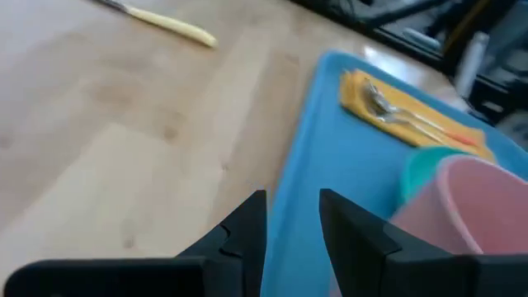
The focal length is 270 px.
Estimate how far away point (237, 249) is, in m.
0.061
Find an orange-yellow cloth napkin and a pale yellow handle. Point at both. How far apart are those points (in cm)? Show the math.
Orange-yellow cloth napkin: pixel (400, 99), depth ≈ 39.3 cm
Pale yellow handle: pixel (167, 23), depth ≈ 31.4 cm
Offset across the image ≈ 32.4 cm
Depth offset = 39.3 - 31.4 = 7.9 cm
Total distance = √(offset across the image² + depth offset²) = √(32.4² + 7.9²) = 33.3 cm
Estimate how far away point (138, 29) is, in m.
0.298
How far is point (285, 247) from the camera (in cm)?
17.1
